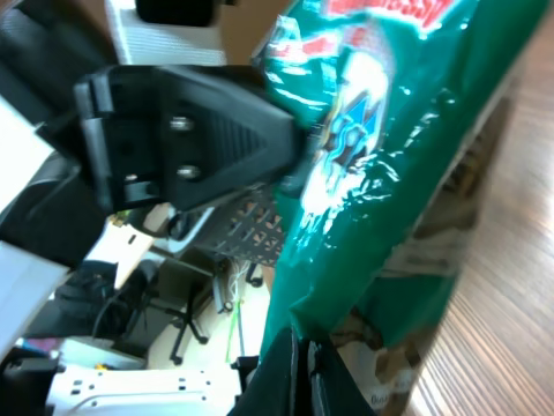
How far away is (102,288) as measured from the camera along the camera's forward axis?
2.310 meters

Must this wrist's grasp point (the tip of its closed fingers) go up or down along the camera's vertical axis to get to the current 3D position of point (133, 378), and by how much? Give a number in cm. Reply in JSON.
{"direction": "down", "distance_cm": 14.8}

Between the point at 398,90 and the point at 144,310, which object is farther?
the point at 144,310

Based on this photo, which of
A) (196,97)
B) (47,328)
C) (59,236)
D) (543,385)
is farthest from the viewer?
(47,328)

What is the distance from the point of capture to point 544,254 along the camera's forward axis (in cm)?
39.6

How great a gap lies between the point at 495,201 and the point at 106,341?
2817 mm

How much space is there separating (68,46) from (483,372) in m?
0.473

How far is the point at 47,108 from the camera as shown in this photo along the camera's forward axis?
233mm

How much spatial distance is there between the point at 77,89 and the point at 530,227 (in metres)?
0.469

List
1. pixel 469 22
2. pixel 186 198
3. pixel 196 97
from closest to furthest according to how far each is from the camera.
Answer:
pixel 469 22
pixel 196 97
pixel 186 198

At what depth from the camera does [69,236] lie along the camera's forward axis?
0.890 ft

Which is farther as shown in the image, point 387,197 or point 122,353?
point 122,353

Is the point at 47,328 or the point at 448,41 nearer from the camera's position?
the point at 448,41

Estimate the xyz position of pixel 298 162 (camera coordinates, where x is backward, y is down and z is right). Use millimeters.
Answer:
(-123, -15, 7)

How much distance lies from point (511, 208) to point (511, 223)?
2.1 cm

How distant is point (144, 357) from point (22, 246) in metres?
2.859

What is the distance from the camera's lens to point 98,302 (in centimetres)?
230.6

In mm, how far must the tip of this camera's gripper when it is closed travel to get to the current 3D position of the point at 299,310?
17

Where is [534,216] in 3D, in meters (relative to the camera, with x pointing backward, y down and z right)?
(-0.423, 0.010, 0.308)

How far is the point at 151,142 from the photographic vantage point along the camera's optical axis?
17.7cm

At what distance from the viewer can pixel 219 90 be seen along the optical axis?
142 millimetres

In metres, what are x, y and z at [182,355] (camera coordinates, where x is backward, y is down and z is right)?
(-2.712, 1.047, -0.664)

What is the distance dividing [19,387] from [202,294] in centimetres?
259.5

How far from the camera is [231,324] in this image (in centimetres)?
239.0

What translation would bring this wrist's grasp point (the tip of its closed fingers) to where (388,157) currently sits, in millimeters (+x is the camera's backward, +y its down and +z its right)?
(22, -44, 16)

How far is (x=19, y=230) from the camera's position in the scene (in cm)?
26.2

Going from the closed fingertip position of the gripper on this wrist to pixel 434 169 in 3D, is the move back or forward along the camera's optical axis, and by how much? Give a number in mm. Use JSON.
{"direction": "back", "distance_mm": 22}
